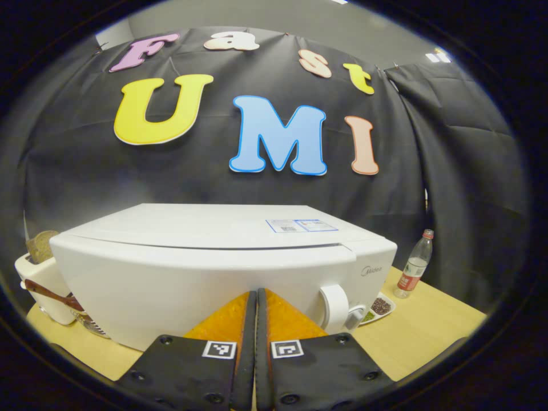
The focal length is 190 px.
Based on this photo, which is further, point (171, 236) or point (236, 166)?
point (236, 166)

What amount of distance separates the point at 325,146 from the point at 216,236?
23.66 inches

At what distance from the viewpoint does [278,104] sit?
580mm

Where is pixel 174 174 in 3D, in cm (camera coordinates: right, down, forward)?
(-29.7, -10.8, 48.7)

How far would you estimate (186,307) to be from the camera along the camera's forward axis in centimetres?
13.1

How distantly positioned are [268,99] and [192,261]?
25.94 inches

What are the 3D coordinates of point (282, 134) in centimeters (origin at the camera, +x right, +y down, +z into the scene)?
(3.5, -27.7, 58.5)

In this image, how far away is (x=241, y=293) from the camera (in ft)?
0.45

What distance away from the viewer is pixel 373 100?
2.451 feet

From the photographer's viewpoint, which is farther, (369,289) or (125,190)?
(125,190)

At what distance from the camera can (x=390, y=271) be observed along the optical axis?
55.3 cm

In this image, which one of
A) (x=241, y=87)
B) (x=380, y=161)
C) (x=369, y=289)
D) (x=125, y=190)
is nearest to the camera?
(x=369, y=289)

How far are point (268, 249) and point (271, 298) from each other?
53 millimetres

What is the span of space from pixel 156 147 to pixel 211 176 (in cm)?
21.1

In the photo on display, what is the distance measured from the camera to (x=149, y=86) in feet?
1.31

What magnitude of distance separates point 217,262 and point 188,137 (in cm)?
51.1

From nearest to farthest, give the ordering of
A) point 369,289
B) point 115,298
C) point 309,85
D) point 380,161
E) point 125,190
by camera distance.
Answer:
point 115,298
point 369,289
point 125,190
point 309,85
point 380,161

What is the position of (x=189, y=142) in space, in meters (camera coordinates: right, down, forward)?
(-0.256, -0.223, 0.492)

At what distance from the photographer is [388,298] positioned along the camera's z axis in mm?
379

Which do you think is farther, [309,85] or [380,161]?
[380,161]

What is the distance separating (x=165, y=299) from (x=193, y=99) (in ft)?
2.10

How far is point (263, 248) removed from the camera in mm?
164

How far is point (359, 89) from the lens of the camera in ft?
2.34
